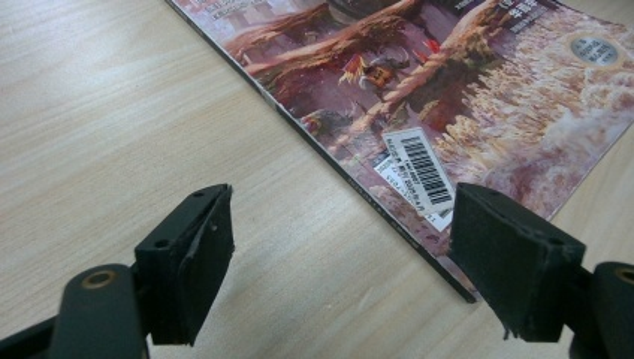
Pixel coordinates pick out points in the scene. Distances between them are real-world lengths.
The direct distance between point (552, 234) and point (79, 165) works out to 16.3 cm.
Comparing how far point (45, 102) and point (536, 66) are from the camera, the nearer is point (45, 102).
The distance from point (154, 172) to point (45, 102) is 6.7 cm.
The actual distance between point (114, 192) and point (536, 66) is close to 21.5 cm.
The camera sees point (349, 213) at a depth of 13.3 cm.
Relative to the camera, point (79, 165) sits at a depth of 13.4 cm.
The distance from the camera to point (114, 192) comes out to 13.0 cm.
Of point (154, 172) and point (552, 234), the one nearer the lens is point (552, 234).
